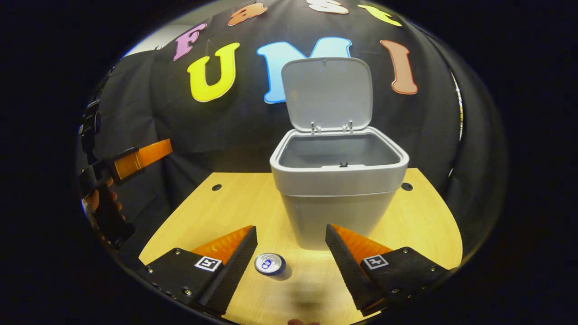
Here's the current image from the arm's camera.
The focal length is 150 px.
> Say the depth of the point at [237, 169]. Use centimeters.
Looks like 70.2 centimeters.
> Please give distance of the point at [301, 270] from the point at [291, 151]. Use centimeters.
approx 31.5 centimeters
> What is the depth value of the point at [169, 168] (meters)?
Approximately 0.700 meters.
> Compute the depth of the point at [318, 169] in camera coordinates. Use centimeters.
I'd say 15.9 centimeters.
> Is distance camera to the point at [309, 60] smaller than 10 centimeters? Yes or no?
No
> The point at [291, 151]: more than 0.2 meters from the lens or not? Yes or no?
Yes
